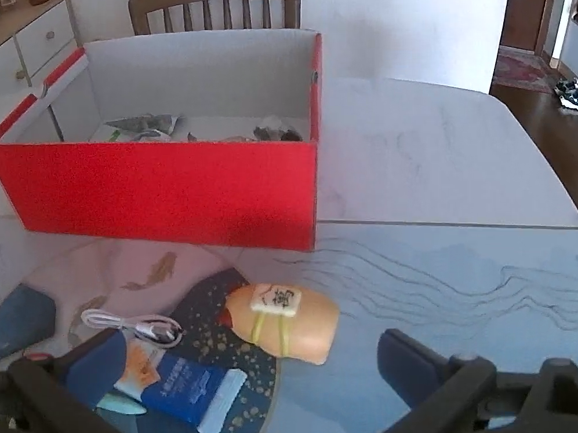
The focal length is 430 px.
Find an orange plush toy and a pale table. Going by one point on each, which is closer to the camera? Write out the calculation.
Orange plush toy: at (293, 321), depth ≈ 25.7 cm
Pale table: at (438, 162), depth ≈ 42.0 cm
Comparison: 25.7 < 42.0
Closer to the camera: orange plush toy
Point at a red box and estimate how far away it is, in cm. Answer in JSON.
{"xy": [171, 191], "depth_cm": 31.6}
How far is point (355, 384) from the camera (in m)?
0.267
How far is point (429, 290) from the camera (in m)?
0.313
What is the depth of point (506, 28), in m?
2.342
